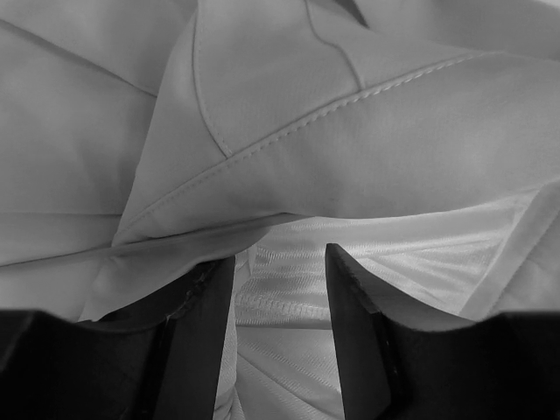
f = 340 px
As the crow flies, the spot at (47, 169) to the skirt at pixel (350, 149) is 10.1 centimeters.
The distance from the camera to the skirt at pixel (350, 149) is 9.2 centimeters.
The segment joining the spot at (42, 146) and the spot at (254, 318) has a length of 11.5 centimeters.
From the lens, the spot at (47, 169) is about 11.5 centimeters away.
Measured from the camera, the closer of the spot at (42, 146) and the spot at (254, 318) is the spot at (42, 146).
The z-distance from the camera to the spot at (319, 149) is 9.3 centimeters.
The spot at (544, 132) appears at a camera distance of 8.6 centimeters.
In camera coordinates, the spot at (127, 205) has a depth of 12.0 centimeters.
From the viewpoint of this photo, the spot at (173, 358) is 6.9 centimeters away.
